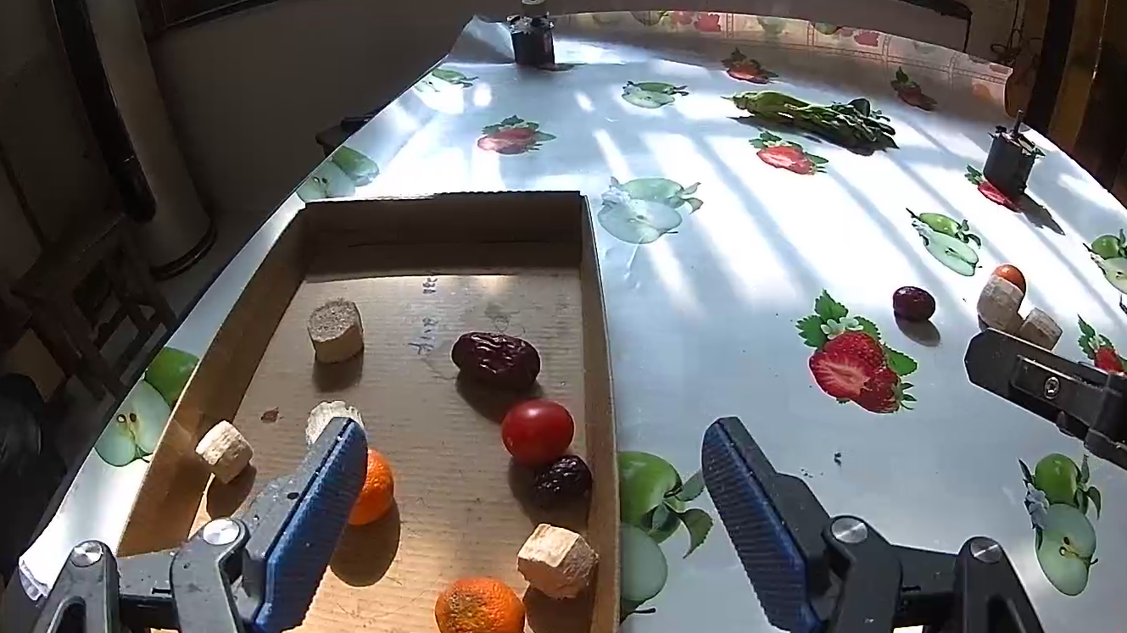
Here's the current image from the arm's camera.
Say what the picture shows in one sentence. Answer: The picture shows a robotic gripper over a fruit-printed tablecloth, with a cardboard box of small fruits and pale chunks in front of it.
How long is the wrinkled dark date at pixel <496, 358> at its longest point (cm)? Round it. Answer: I'd put the wrinkled dark date at pixel <496, 358> at 5 cm.
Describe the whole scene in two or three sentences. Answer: A table covered with a shiny, fruit-patterned cloth is lit by streaks of sunlight. A shallow cardboard box on it holds orange fruits, a red tomato-like fruit, dark wrinkled fruits and pale chunks, while more small items, a bunch of greens and two small dark motor-like objects lie elsewhere on the table. Gripper fingers with blue pads reach in from the bottom of the view.
6 cm: is the wrinkled dark date at pixel <496, 358> wider than that? (yes/no) Answer: no
Checking: how far is the smaller dark fruit at pixel <561, 480> from my camera right now (cm)? Round it. Answer: 21 cm from the camera.
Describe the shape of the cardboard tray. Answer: The cardboard tray is rectangular with low, upright sides.
